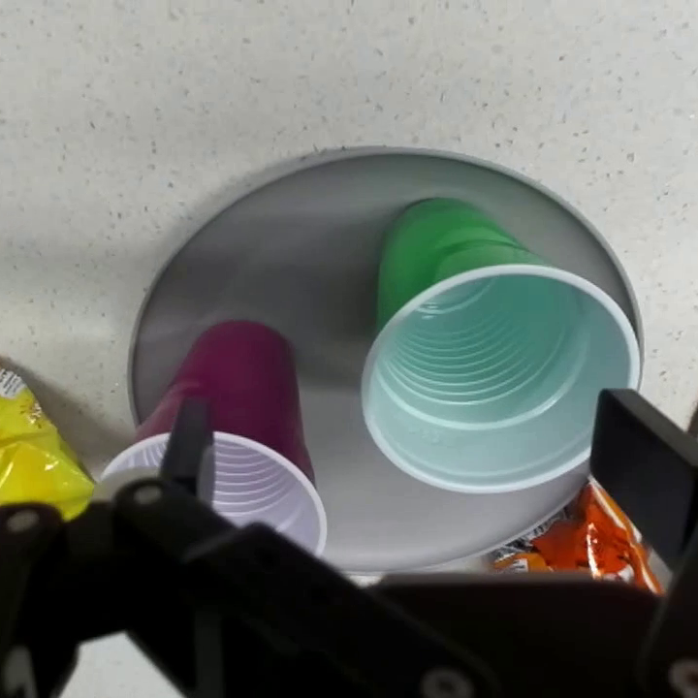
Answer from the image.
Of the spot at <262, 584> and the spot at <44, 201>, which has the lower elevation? spot at <44, 201>
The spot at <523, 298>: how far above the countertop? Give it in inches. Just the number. 1.5
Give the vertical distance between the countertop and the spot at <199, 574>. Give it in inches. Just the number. 10.2
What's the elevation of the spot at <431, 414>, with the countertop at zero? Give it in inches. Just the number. 3.2
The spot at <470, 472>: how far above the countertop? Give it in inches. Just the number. 4.3
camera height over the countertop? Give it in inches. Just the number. 12.7
